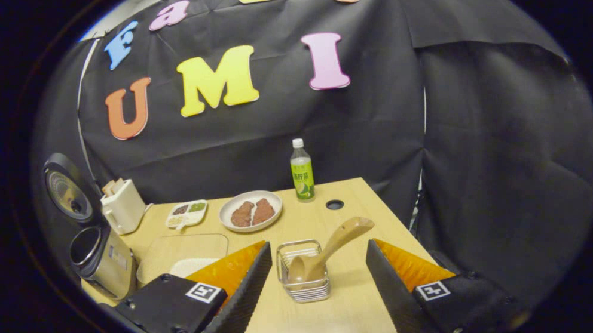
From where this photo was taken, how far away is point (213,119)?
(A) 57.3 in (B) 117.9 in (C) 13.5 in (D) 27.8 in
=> D
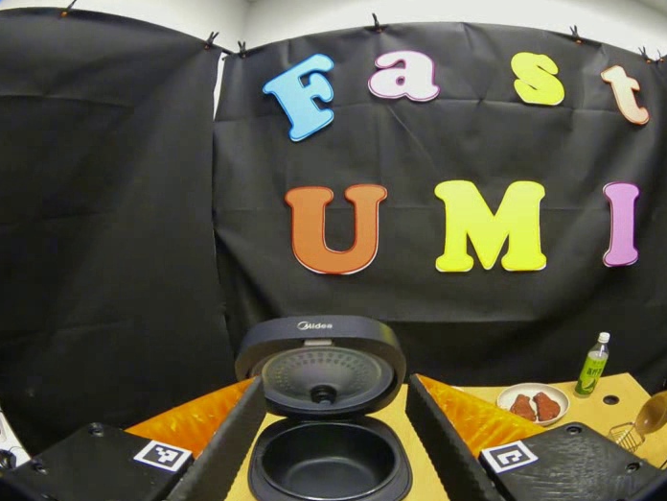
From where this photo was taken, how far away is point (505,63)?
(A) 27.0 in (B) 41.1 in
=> A
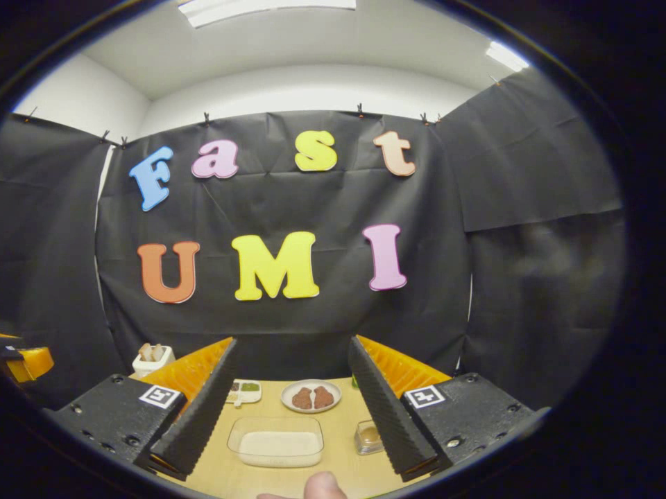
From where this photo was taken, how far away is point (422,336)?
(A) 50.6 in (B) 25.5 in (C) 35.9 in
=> C
